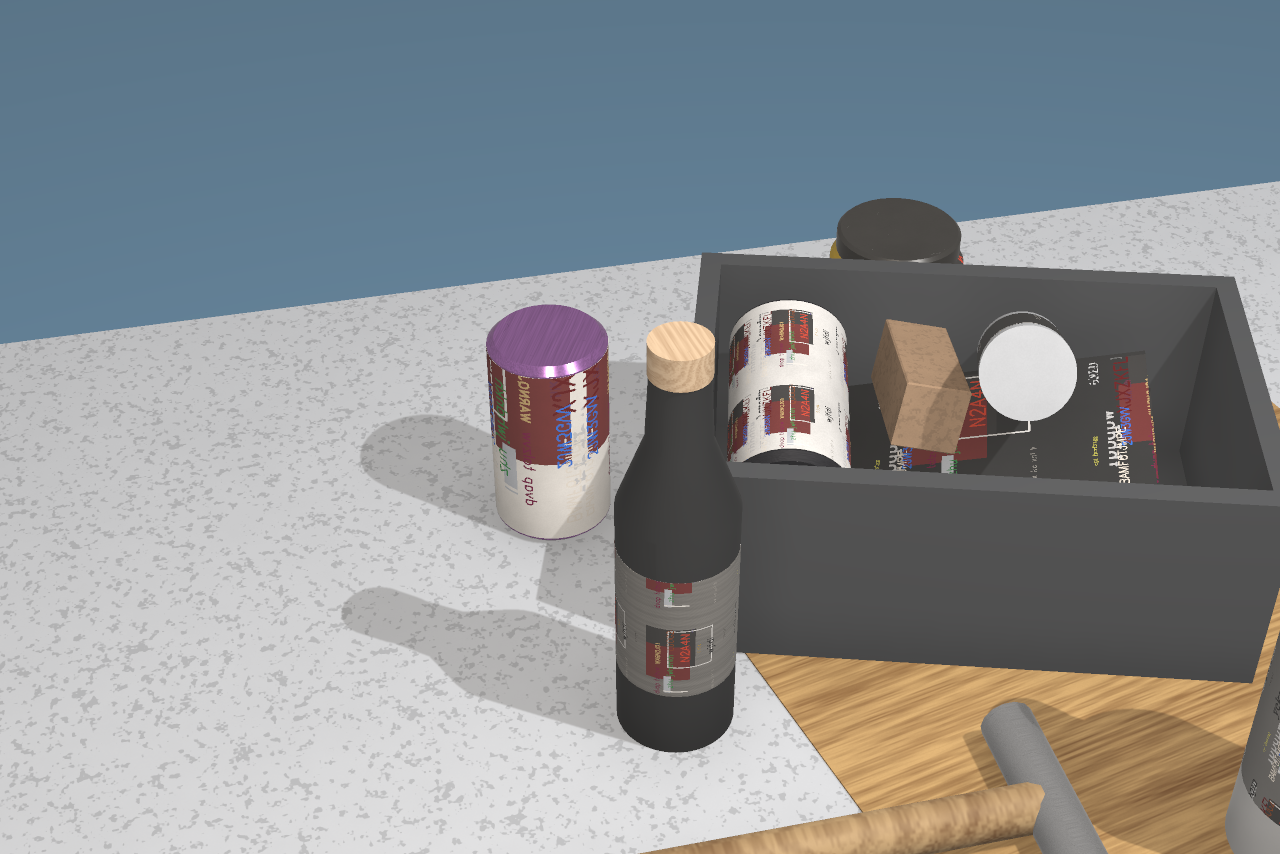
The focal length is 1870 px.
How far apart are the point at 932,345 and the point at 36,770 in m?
0.510

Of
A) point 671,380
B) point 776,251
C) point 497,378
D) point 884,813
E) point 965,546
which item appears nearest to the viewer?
point 671,380

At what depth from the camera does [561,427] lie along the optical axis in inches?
39.57

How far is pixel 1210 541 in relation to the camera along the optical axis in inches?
35.95

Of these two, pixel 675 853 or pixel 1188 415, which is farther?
pixel 1188 415

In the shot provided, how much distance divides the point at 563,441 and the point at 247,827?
26.2 centimetres

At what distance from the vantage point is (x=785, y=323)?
1026 millimetres

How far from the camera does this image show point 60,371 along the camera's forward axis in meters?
1.186

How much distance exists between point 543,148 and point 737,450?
7.064 feet

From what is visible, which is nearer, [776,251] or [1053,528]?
[1053,528]

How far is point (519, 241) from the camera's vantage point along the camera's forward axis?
2.850 m

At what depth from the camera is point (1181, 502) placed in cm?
90.0

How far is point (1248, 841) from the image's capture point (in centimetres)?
86.8

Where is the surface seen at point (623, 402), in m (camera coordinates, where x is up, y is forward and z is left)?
(0.015, 1.160, 0.010)

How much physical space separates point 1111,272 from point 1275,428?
15.2 centimetres

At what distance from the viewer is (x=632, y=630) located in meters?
0.894

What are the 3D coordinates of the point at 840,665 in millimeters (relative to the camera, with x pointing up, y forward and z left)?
(-125, 980, -105)
